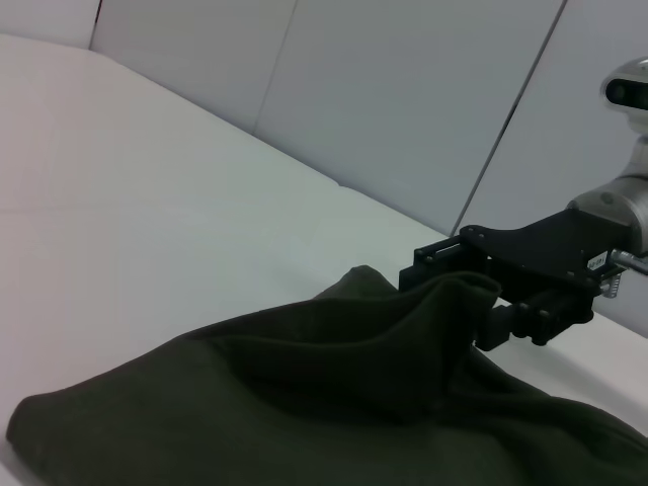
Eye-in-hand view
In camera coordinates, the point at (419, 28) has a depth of 84.3 centimeters.
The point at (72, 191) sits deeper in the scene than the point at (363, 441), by 18.5 centimeters.
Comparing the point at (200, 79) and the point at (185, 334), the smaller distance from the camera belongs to the point at (185, 334).
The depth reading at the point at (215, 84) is 101.2 centimeters.
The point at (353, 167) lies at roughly 92.0 centimeters from the camera.
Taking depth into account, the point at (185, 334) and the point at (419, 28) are 62.9 centimeters apart.
